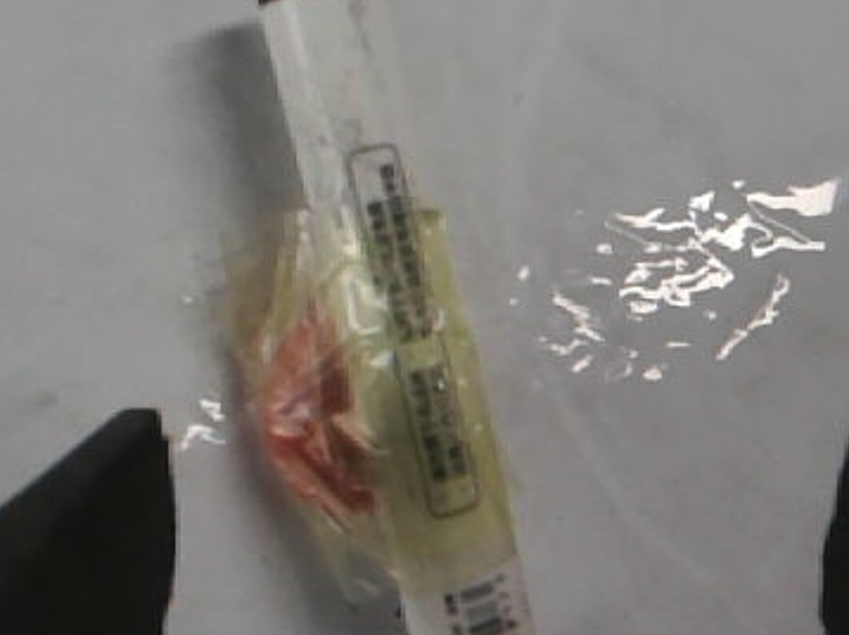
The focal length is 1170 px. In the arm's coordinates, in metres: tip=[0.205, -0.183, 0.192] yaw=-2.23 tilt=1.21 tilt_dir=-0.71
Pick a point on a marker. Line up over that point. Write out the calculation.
Marker: at (387, 358)
Spot straight below the gripper: (466, 629)
Offset right in the image ≈ -0.013 m
Offset up in the image ≈ 0.020 m
Image right, in the arm's axes = (cos(yaw), sin(yaw)) = (cos(-2.23), sin(-2.23)) = (-0.612, -0.790)
Image up, in the arm's axes = (-sin(yaw), cos(yaw)) = (0.790, -0.612)
Move = offset right * image right + offset up * image up = -0.013 * (-0.612, -0.790) + 0.020 * (0.790, -0.612) = (0.024, -0.002) m
New position = tip + move = (0.205, -0.183) + (0.024, -0.002) = (0.229, -0.185) m
Length of the move = sqrt(0.024^2 + (-0.002)^2) = 0.024 m
Lined up before moving (within 0.02 m)? 0.024 >= 0.02, so no
